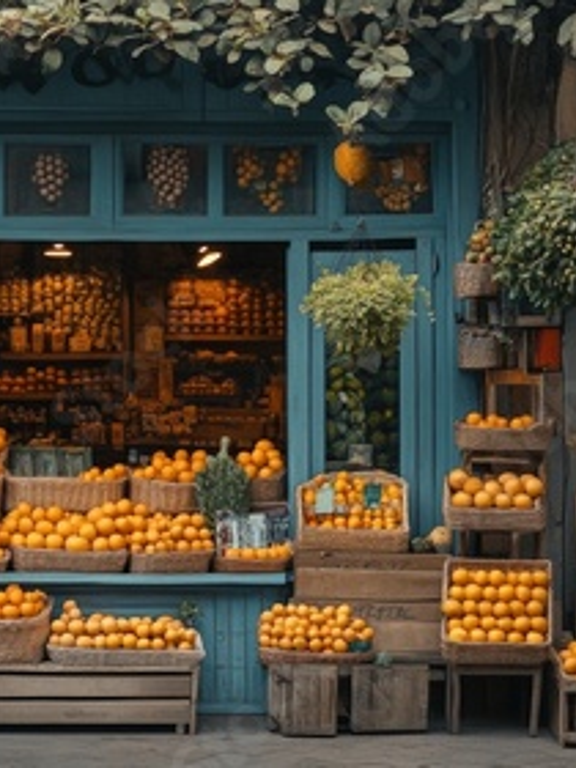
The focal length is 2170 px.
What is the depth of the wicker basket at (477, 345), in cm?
1368.0
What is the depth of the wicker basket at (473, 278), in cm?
1351.6
